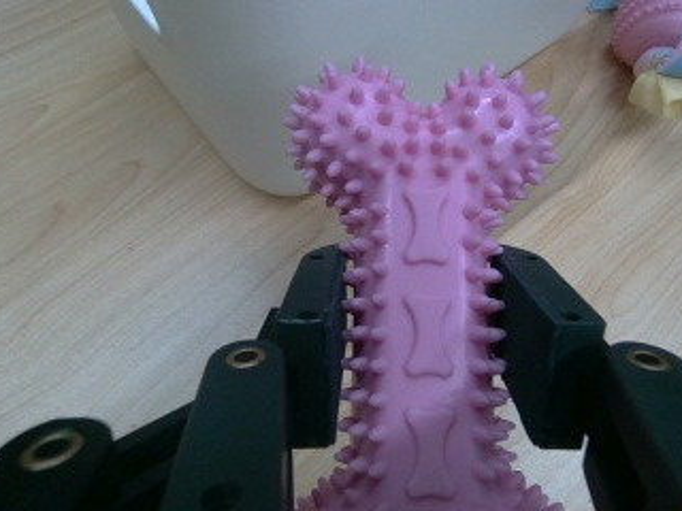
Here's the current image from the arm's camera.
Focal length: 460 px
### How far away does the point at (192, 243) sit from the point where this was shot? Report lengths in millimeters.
I'd say 234 mm.

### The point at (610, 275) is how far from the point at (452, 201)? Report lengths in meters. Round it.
roughly 0.20 m

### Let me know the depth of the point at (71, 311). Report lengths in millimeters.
That's 220 mm.

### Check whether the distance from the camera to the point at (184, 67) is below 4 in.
No

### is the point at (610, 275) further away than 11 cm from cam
Yes

